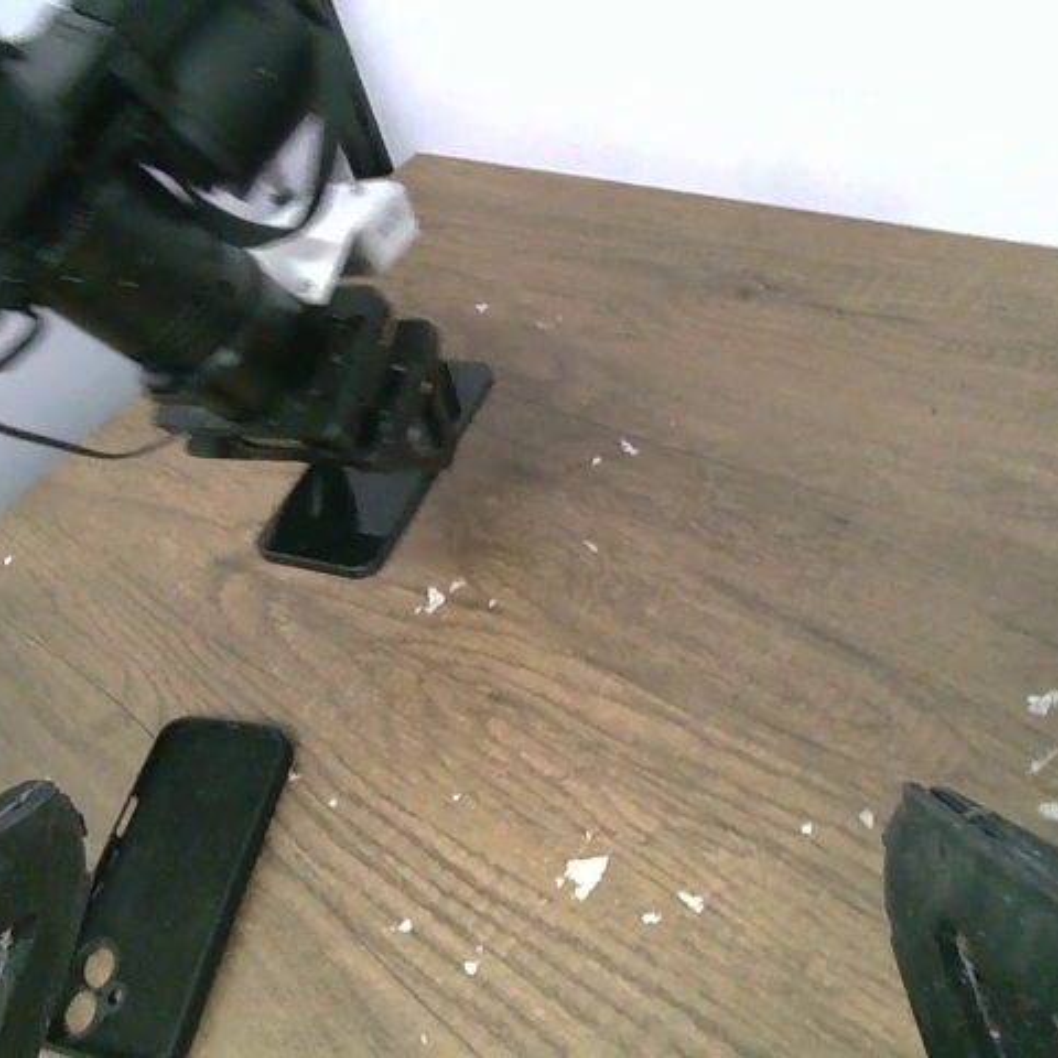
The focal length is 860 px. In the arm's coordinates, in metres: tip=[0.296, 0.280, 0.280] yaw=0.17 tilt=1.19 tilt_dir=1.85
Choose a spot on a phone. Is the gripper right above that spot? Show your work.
Phone: pixel (349, 521)
Going straight down, the gripper lands: below the image
Error right in the image ≈ -0.119 m
Error up in the image ≈ 0.244 m
Image right, in the arm's axes = (cos(yaw), sin(yaw)) = (cos(0.17), sin(0.17)) = (0.986, 0.169)
Image up, in the arm's axes = (-sin(yaw), cos(yaw)) = (-0.169, 0.986)
Move = error right * image right + error up * image up = -0.119 * (0.986, 0.169) + 0.244 * (-0.169, 0.986) = (-0.159, 0.220) m
Goal = tip + move = (0.296, 0.280) + (-0.159, 0.220) = (0.137, 0.500) m
Distance to move = sqrt((-0.159)^2 + 0.220^2) = 0.271 m
Lined up (within 0.02 m)? 0.271 >= 0.02, so no
